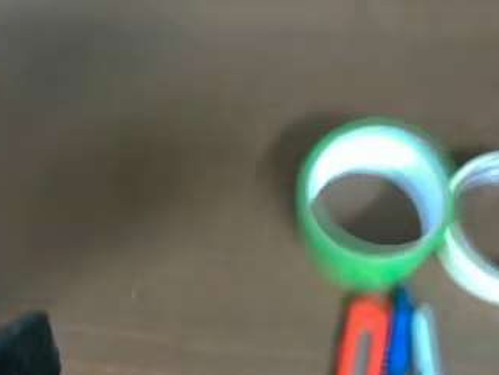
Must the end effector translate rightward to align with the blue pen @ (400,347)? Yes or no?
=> Yes
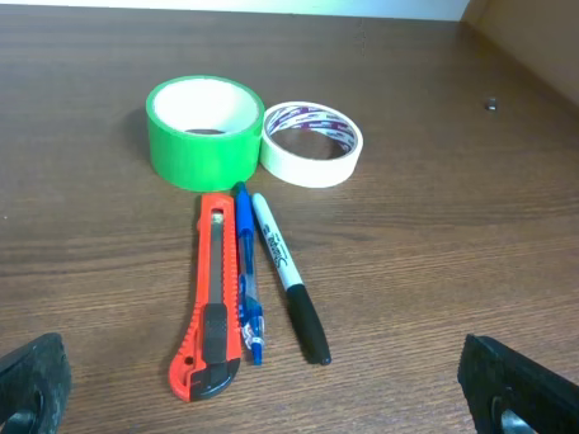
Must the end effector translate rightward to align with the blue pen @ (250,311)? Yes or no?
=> No
